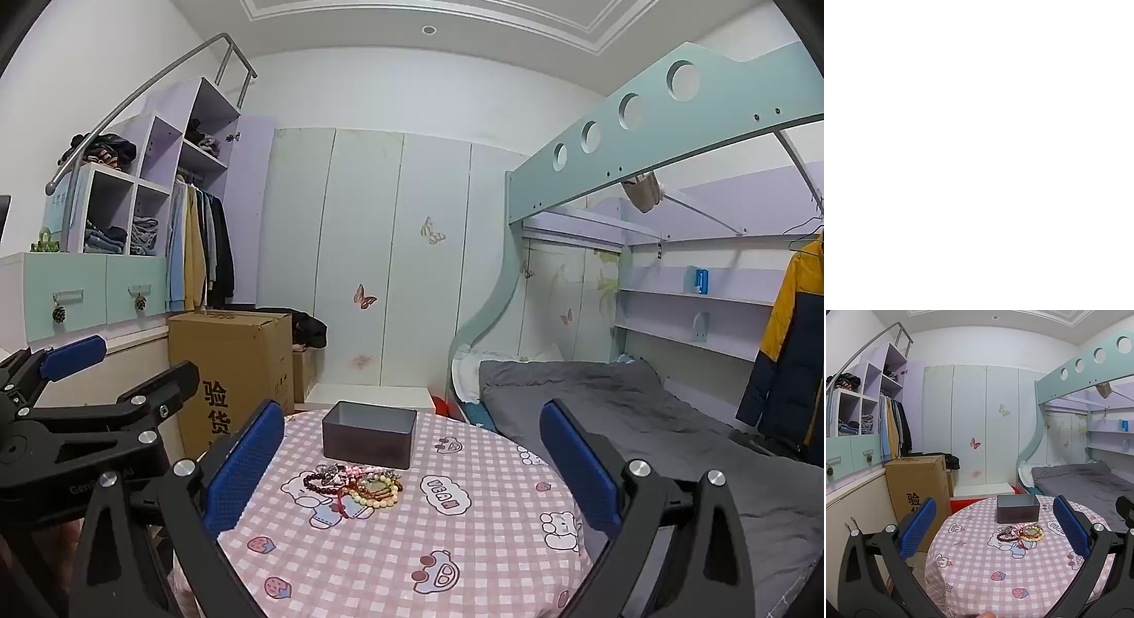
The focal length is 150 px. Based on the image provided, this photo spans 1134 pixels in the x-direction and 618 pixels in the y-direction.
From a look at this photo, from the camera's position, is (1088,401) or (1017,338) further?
(1017,338)

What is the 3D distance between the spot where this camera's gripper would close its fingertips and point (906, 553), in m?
0.091

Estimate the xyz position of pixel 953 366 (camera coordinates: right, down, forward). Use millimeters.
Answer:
(-345, -1158, 1453)

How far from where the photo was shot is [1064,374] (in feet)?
3.275

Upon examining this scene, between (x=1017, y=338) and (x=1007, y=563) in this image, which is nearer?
(x=1007, y=563)

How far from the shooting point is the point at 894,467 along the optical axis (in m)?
0.931

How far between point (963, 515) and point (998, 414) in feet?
4.434

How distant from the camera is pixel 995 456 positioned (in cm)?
170.0

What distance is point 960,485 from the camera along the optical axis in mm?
1735

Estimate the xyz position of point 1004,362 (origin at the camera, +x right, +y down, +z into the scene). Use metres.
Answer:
(0.277, -1.264, 1.494)

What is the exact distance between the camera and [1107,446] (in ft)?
4.397

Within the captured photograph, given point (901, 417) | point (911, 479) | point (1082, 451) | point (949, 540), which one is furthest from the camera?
point (1082, 451)

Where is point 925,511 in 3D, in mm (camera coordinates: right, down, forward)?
(-40, 35, 98)

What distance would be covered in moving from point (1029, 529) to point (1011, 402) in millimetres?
1518

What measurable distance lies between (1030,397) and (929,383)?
124.9 centimetres

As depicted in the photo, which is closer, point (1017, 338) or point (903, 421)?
point (903, 421)

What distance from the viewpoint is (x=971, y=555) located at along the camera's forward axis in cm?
32.0

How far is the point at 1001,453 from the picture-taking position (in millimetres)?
1698

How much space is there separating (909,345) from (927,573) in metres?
2.151

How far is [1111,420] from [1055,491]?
127.6 cm

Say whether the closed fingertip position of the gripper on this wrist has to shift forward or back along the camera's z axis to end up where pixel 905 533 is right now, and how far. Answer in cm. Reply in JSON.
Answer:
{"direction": "back", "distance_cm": 6.0}

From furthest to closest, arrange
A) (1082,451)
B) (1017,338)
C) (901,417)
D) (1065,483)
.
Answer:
(1082,451)
(1017,338)
(901,417)
(1065,483)

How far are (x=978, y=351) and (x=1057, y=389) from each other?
1.096 meters

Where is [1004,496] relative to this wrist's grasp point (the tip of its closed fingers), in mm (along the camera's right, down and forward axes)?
(77, 93, 398)

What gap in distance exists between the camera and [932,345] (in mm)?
1369

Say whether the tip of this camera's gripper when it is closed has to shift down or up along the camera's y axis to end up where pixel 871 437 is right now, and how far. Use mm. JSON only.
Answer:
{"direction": "up", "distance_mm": 214}

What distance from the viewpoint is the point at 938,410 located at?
5.069 feet
